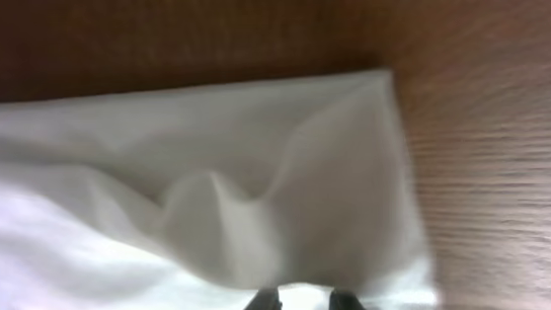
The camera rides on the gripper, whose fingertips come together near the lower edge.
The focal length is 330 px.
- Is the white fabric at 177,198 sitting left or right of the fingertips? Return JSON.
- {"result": "left"}
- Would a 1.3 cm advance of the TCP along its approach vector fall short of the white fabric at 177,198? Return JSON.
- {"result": true}
